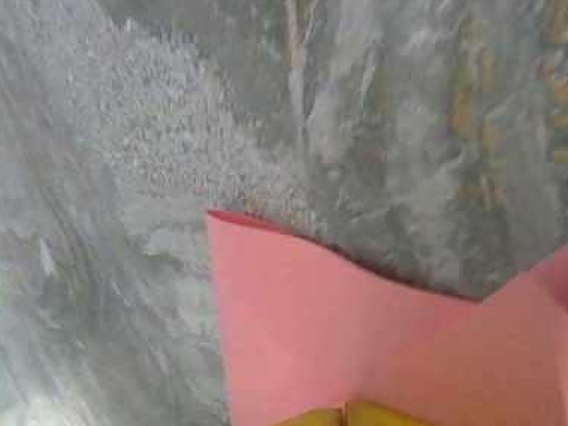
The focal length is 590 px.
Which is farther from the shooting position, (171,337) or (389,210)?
(171,337)

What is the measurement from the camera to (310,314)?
0.098 m

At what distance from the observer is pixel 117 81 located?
144mm

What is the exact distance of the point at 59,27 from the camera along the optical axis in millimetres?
169

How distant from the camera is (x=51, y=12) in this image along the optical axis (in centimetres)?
17.1

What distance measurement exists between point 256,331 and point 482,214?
59 mm

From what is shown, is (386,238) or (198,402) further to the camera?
(198,402)

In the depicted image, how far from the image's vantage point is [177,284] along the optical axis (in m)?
0.144

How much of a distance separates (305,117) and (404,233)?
0.080 feet

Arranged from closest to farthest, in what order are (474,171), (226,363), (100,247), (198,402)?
(474,171) → (226,363) → (198,402) → (100,247)

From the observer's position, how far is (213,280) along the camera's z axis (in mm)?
128

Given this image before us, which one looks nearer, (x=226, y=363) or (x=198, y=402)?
(x=226, y=363)

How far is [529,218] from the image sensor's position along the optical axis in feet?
0.201

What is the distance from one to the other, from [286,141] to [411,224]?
2.8 cm

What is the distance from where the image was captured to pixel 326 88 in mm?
83

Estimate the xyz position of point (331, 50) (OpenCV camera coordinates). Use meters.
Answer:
(0.007, -0.023, 0.081)

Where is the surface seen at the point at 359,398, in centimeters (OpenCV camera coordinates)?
(1.2, 2.9, 9.2)

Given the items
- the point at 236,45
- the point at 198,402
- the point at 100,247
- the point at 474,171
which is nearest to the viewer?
the point at 474,171

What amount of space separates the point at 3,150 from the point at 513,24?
0.826 ft

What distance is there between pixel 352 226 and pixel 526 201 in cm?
3.0

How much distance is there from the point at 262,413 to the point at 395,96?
0.073 metres

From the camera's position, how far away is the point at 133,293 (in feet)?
0.566

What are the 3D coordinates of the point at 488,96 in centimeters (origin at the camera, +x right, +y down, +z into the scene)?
(2.2, -1.3, 6.2)
